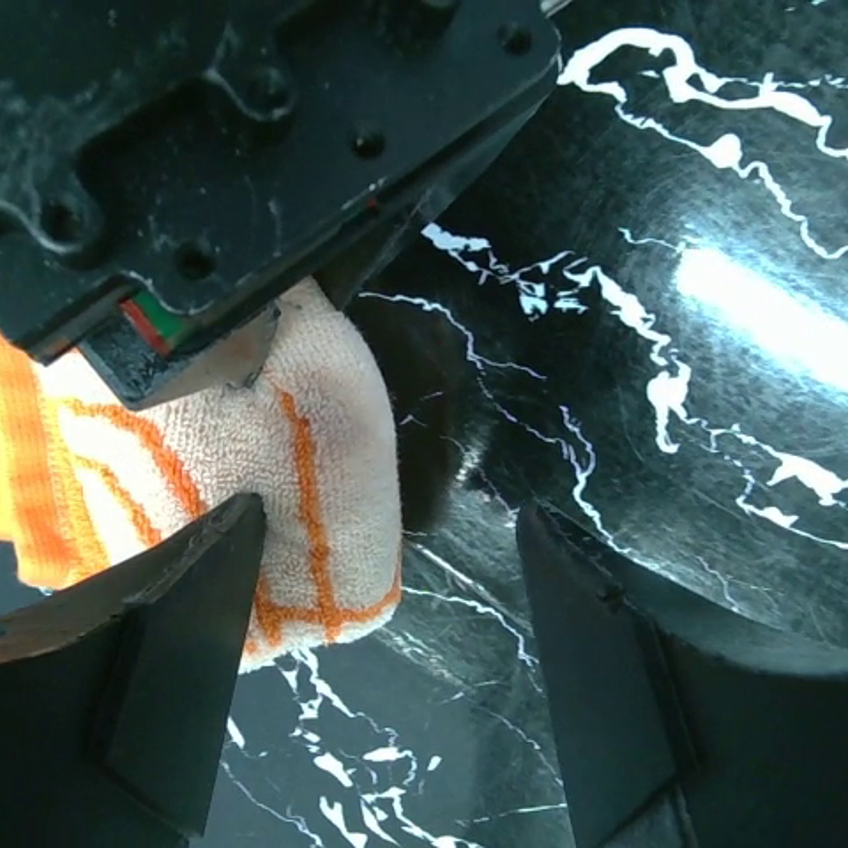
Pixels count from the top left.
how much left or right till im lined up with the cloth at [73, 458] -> left 7.1cm
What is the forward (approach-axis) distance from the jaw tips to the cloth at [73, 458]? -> ~1.3cm
